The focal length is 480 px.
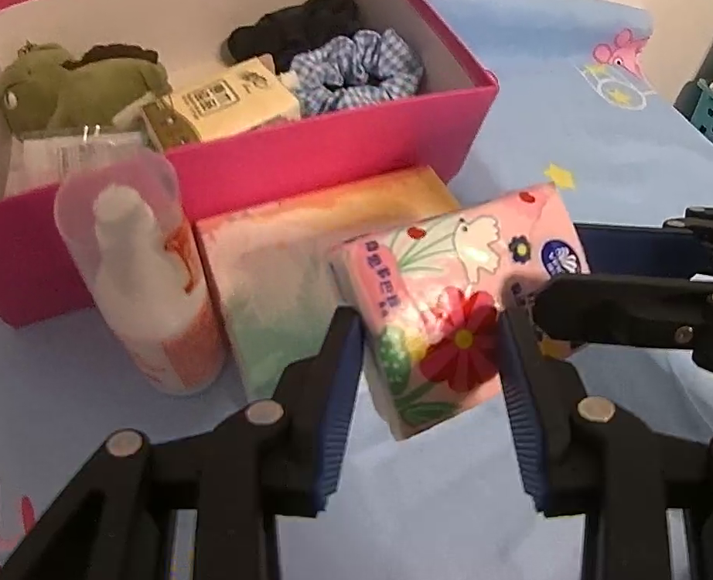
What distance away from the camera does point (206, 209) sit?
202 millimetres

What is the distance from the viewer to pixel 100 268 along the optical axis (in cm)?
13.5

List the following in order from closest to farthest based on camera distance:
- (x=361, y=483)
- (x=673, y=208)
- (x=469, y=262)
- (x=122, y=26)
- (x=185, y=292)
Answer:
(x=469, y=262), (x=185, y=292), (x=361, y=483), (x=122, y=26), (x=673, y=208)

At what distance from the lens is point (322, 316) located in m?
0.183

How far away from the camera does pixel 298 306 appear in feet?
0.600

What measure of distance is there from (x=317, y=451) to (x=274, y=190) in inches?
6.03

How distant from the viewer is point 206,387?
0.710 feet

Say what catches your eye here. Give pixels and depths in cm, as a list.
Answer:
- pink floral tissue pack (448, 290): 12.2 cm
- larger pastel tissue pack (293, 244): 19.8 cm
- small yellowish tissue pack (233, 99): 22.2 cm
- black scrunchie (293, 23): 29.5 cm
- open pink box (293, 158): 19.9 cm
- green plush toy (55, 88): 22.5 cm

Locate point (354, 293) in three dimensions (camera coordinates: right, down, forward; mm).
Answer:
(-1, 1, 120)

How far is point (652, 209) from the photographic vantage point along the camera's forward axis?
1.039ft

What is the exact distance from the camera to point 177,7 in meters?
0.268

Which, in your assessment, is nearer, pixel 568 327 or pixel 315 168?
pixel 568 327

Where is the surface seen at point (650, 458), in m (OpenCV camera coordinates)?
(0.045, 0.030, 0.063)

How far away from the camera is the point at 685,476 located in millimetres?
62

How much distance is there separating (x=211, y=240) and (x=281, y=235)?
31 millimetres

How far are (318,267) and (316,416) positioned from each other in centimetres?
11.2

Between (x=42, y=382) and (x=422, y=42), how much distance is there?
0.290m

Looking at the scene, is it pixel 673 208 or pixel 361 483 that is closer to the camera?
pixel 361 483
